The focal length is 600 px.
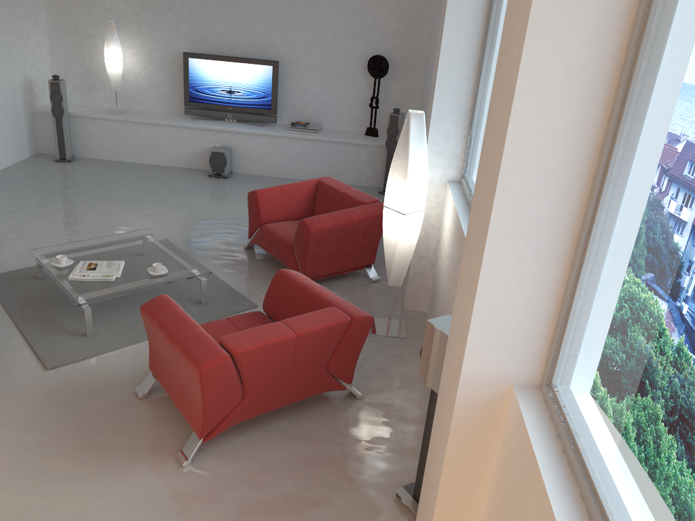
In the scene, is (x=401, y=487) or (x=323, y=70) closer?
(x=401, y=487)

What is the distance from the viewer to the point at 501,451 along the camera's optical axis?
7.67 ft

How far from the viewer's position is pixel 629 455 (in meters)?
1.56

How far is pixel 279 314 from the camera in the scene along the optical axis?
413cm

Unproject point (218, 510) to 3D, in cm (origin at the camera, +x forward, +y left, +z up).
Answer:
(312, 67, -129)

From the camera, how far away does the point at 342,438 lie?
12.1 feet

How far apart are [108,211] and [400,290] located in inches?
141

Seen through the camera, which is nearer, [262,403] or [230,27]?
[262,403]

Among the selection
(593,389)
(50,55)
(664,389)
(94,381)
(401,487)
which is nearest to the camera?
(664,389)

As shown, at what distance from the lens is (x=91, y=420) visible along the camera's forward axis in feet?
12.0

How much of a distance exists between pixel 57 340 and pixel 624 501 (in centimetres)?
401

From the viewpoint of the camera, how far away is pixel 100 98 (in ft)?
29.8

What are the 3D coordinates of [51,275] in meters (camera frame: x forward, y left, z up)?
(4.71, 2.32, -0.12)

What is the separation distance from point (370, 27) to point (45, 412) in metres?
6.70

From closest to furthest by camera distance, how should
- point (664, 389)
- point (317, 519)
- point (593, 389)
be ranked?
point (664, 389) → point (593, 389) → point (317, 519)

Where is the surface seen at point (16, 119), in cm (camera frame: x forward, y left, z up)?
(821, 451, 192)

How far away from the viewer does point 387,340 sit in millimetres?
4819

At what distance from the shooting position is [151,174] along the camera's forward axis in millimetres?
8367

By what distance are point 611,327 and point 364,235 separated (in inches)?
154

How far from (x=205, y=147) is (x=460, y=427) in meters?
7.13

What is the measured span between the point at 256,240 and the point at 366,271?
113 centimetres

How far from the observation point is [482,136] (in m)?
4.17

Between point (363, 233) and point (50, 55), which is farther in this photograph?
point (50, 55)
